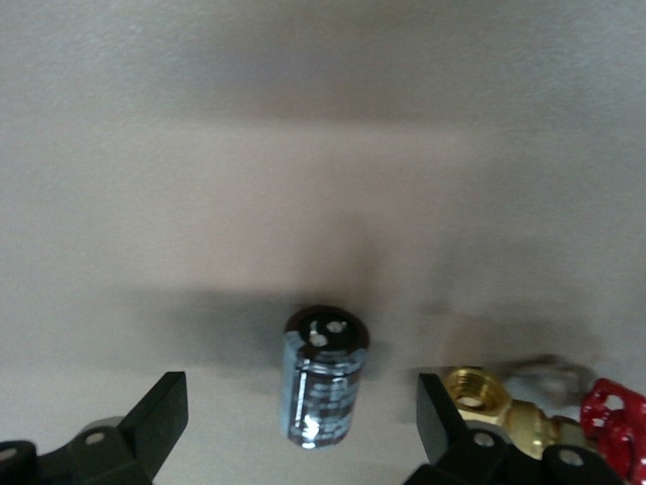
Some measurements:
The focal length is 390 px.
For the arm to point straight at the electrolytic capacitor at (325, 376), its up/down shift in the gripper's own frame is 0.022 m up.
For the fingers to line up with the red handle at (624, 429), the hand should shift 0.113 m to the right.
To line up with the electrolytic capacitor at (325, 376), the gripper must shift right.
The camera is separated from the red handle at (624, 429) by 0.133 m.
